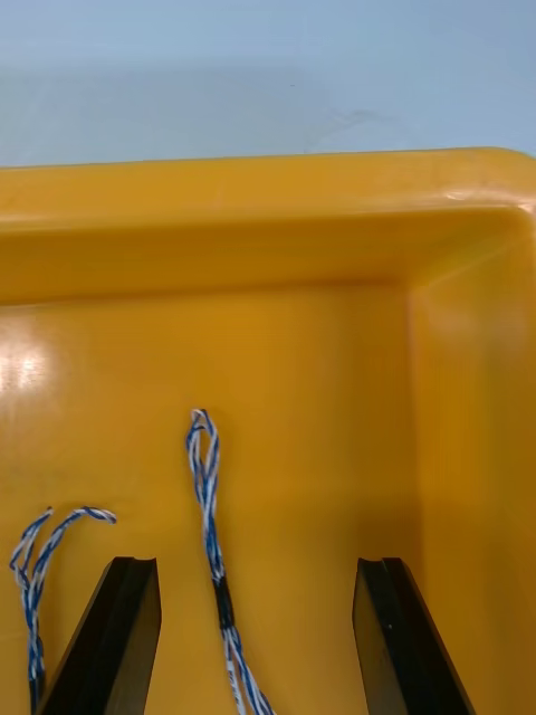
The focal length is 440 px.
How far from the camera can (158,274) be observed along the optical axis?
0.138m

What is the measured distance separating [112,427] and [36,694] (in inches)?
3.71

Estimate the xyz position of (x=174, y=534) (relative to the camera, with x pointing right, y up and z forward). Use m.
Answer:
(-0.030, -0.064, 0.159)

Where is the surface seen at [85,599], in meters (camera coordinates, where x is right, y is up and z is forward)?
(-0.062, -0.087, 0.156)

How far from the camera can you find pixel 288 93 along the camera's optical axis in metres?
0.173

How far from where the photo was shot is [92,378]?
0.519 ft

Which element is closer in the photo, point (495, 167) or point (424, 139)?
point (495, 167)

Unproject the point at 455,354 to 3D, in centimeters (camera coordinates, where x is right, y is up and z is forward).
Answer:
(6.6, 0.1, 14.9)

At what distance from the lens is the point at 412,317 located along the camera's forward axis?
168 mm

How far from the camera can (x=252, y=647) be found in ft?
0.526

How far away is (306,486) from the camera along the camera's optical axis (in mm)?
163

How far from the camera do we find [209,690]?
0.521ft

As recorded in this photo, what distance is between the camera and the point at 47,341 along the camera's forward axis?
15.7 cm

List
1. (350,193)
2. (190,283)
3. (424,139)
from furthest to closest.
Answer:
(424,139) > (190,283) > (350,193)

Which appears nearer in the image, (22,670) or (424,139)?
(22,670)

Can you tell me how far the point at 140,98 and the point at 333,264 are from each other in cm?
10.2

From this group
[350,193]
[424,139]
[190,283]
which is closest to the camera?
[350,193]

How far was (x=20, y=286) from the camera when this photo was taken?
0.137 meters

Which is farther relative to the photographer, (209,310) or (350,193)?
(209,310)

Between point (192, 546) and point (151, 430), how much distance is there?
4.5cm

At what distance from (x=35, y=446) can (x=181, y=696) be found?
0.105m

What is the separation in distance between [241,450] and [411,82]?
163mm

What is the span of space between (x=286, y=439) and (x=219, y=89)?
0.138 metres
